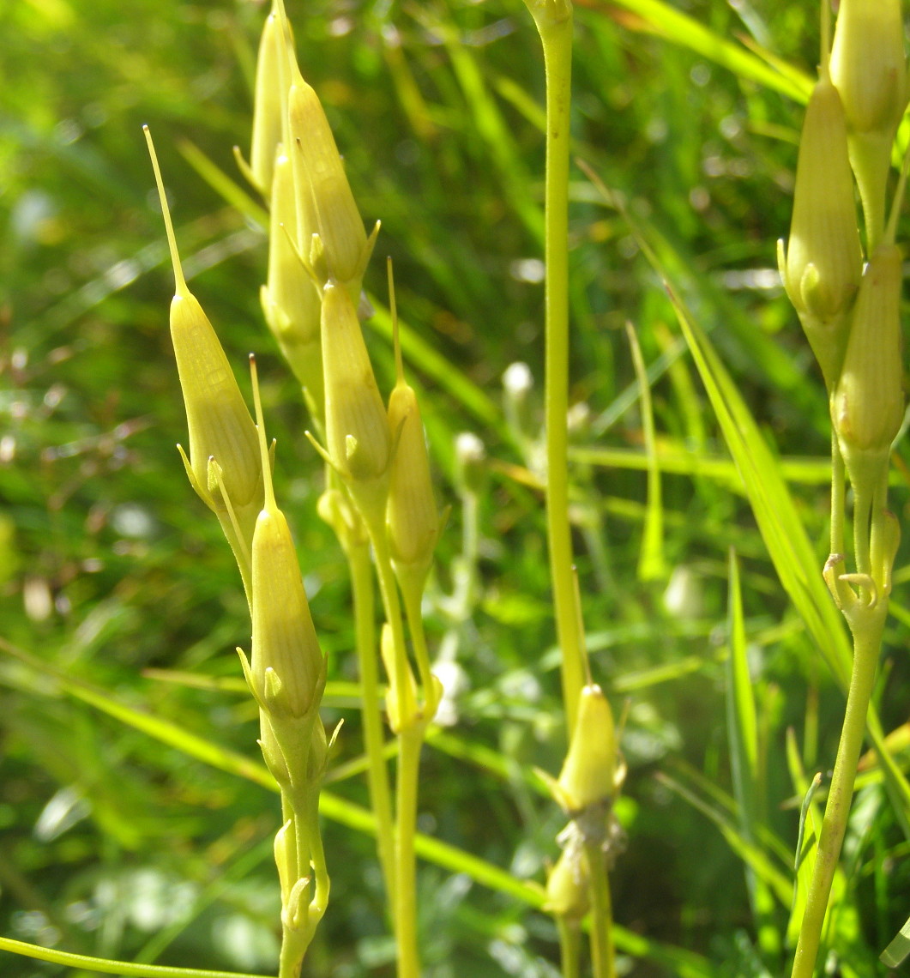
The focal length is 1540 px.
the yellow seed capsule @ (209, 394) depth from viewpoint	9.3 cm
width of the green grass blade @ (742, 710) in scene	0.2 cm
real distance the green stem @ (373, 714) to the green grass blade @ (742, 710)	2.7 cm
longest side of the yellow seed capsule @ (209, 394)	2.3 cm
